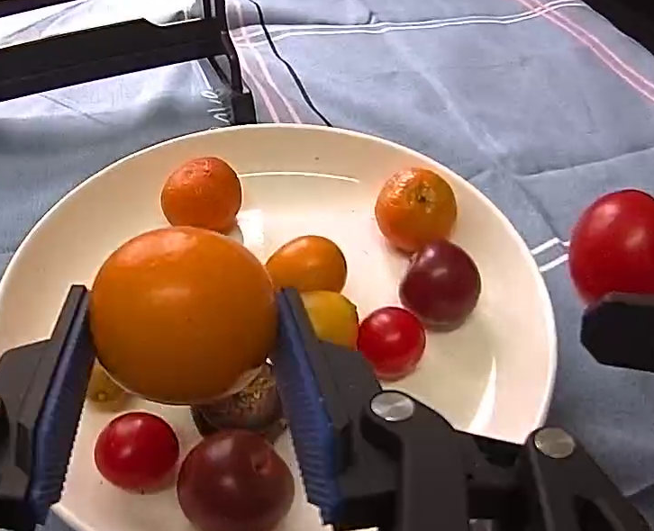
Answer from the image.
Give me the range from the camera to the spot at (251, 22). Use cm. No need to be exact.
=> Approximately 49 centimetres.
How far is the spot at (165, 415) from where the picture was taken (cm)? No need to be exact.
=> Looks like 23 centimetres.
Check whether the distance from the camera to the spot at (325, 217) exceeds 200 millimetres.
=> Yes.
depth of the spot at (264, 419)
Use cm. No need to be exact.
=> 21 centimetres, roughly.
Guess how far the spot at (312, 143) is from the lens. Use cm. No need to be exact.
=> The camera is 32 centimetres from the spot at (312, 143).
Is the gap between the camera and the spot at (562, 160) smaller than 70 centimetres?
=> Yes.
